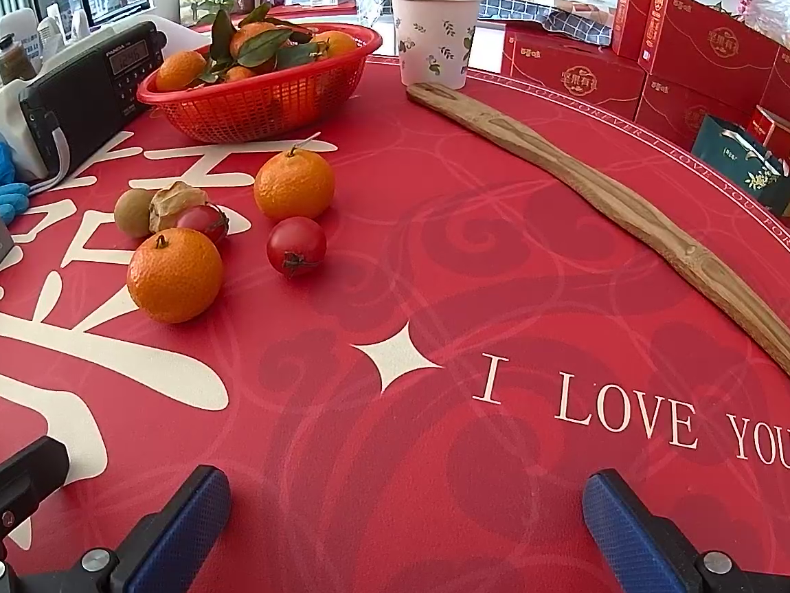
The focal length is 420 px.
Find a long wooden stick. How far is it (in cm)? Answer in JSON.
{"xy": [738, 305], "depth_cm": 14.7}
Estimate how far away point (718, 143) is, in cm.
79.8
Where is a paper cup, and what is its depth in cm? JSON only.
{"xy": [433, 16], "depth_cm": 23.0}
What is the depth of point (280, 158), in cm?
16.3
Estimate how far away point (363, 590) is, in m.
0.098
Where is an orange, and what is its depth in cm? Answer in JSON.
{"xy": [177, 271], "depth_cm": 13.3}
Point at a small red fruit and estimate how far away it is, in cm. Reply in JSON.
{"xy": [295, 243], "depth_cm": 14.8}
